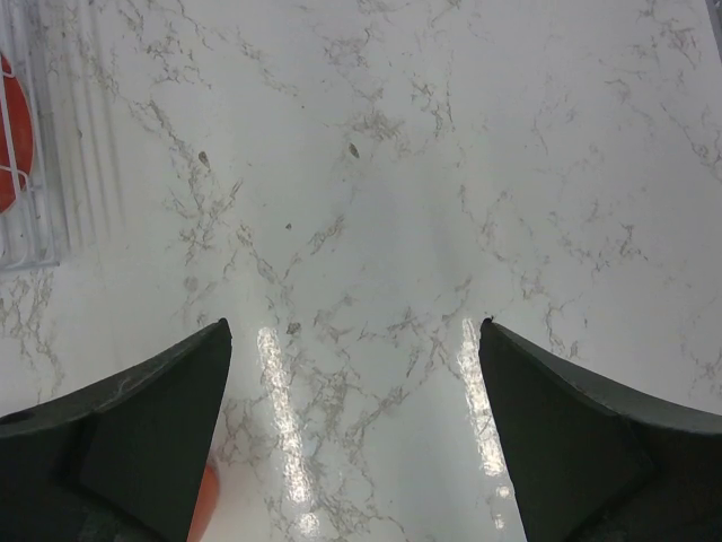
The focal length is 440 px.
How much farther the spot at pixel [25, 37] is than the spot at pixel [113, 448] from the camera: 32.1 cm.
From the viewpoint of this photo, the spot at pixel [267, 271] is 36.1 cm away.
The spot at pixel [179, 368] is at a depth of 10.8 cm.
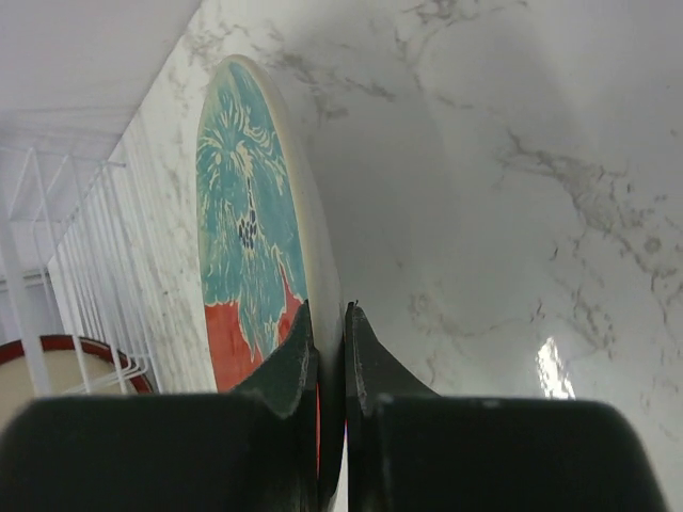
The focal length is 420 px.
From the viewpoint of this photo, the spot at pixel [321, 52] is 20.4 cm away.
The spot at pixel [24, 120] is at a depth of 33.9 cm.
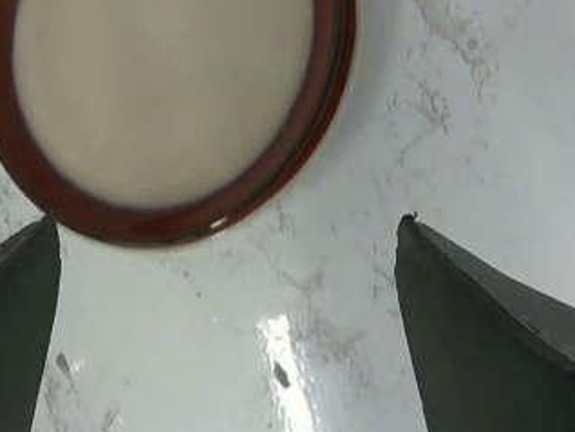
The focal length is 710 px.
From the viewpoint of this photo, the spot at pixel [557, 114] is 29.9 cm away.
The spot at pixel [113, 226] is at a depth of 32.8 cm.
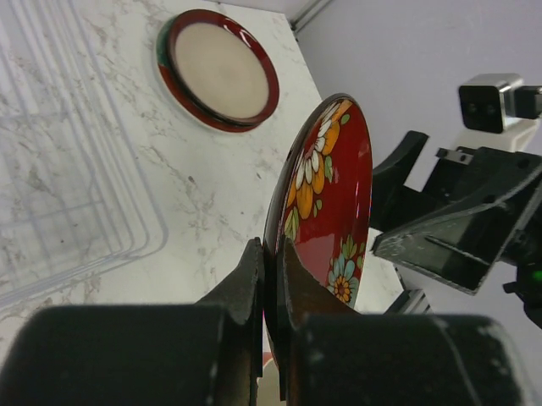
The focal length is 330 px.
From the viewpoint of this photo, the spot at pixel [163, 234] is 43.8 cm away.
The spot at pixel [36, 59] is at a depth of 39.6 cm.
